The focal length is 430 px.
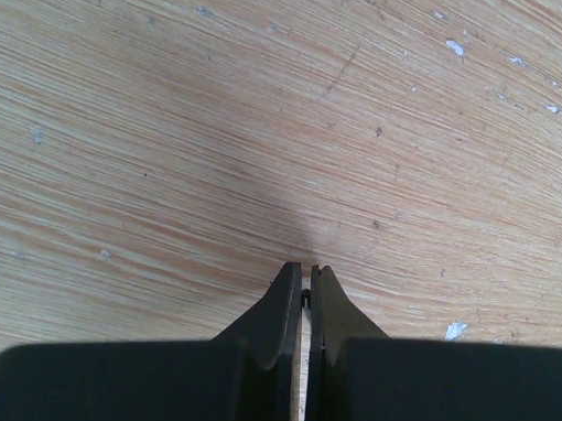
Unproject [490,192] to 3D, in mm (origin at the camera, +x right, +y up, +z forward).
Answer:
(85, 7, 169)

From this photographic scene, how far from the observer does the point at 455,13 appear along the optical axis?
155 mm

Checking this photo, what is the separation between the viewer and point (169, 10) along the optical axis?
0.133m

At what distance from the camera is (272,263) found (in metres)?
0.152

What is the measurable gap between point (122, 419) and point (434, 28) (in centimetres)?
16.1

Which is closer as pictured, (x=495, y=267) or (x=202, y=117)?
(x=202, y=117)

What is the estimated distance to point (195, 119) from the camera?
0.139 metres

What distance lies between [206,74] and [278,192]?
0.044 meters

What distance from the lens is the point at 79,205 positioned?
13.5cm

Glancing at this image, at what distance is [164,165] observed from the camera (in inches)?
5.46

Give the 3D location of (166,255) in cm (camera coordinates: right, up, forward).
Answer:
(-3.7, -1.5, 14.3)

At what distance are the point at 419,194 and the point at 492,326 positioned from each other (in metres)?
0.071

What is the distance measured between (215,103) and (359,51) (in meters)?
0.053

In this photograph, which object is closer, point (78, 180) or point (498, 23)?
point (78, 180)

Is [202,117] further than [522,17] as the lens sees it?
No

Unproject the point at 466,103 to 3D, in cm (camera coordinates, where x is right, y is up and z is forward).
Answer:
(7.1, 4.1, 16.1)

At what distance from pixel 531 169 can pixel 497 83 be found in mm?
39

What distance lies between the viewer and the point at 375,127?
15.4cm

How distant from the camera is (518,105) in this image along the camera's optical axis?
0.166 meters

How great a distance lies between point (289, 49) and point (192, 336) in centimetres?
10.2

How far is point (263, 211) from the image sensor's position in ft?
0.487
